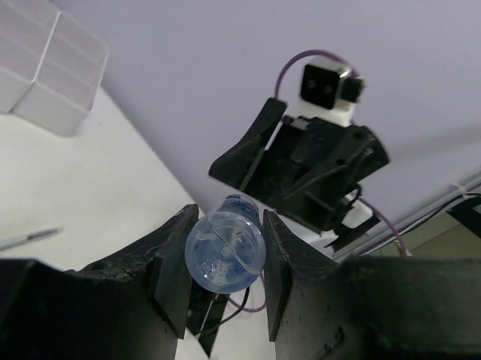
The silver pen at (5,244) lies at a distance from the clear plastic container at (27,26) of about 13.1 inches.
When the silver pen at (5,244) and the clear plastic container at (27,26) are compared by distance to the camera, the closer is the silver pen.
